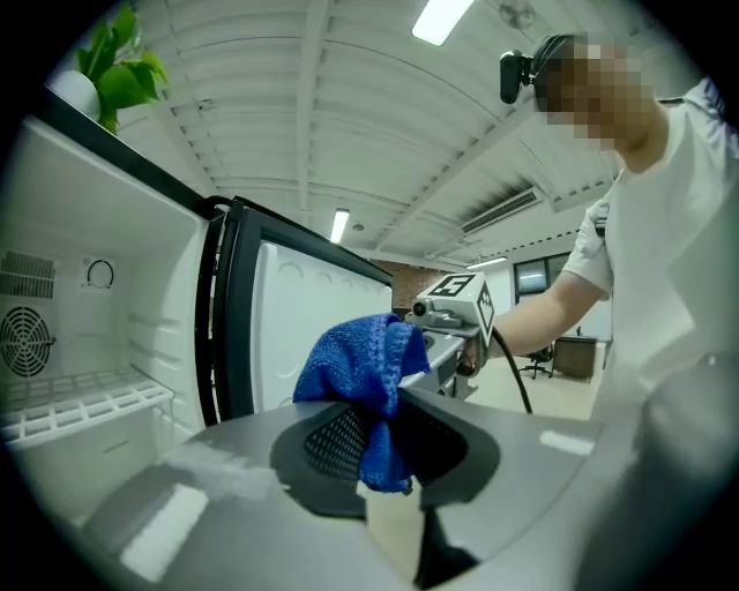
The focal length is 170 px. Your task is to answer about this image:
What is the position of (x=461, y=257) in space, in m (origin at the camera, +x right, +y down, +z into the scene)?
(2.131, -1.055, 4.043)

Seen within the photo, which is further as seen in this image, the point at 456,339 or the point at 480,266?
the point at 480,266

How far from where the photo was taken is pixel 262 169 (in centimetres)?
173.7

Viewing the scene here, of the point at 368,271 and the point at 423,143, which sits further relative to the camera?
the point at 423,143

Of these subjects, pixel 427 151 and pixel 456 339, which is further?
pixel 427 151

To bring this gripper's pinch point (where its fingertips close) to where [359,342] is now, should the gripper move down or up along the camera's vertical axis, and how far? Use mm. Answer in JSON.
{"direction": "up", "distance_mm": 31}

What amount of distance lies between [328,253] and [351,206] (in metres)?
2.884

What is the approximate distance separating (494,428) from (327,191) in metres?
2.902

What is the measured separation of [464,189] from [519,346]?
2.621m

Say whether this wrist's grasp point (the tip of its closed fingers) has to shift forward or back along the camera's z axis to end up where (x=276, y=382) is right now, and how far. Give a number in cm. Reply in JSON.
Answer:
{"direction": "forward", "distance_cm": 7.8}

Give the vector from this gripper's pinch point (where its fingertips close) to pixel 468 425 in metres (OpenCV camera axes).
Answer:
(0.028, -0.005, -0.056)

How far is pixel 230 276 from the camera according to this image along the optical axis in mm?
137

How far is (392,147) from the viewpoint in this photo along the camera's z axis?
1.543 m

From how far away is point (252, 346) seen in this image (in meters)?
0.155

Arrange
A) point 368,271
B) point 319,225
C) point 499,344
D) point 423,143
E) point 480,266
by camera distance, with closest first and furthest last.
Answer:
point 499,344
point 368,271
point 423,143
point 319,225
point 480,266

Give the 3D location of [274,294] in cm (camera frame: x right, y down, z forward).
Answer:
(-12.0, -0.6, 18.9)

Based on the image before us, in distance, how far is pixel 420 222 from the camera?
2.934 meters

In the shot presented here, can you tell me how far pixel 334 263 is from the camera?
0.917 ft

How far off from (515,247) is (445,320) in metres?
4.369

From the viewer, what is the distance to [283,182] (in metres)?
2.054

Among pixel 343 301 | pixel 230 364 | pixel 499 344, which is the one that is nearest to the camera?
pixel 230 364

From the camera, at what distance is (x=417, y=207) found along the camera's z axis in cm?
246.8

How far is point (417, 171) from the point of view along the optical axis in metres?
1.885

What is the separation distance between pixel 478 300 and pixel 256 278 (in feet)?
0.763

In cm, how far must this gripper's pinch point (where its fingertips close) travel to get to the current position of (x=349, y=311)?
22.2

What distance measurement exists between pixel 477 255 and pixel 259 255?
4.619 m

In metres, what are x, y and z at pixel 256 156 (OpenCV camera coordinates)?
(-1.444, -1.751, 1.513)
